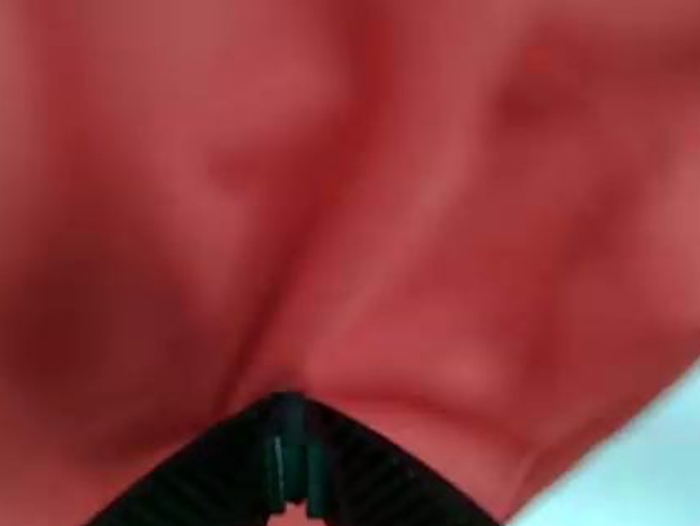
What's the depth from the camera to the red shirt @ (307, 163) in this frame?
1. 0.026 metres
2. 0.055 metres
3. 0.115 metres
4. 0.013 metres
3.
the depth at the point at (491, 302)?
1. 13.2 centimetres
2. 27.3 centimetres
1.
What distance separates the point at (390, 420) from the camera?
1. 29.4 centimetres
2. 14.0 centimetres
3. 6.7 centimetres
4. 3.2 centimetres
2.
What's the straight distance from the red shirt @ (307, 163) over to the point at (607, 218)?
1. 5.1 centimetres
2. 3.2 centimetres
1.
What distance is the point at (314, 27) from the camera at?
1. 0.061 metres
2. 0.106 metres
2.
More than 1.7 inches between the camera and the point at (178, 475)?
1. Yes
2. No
1.
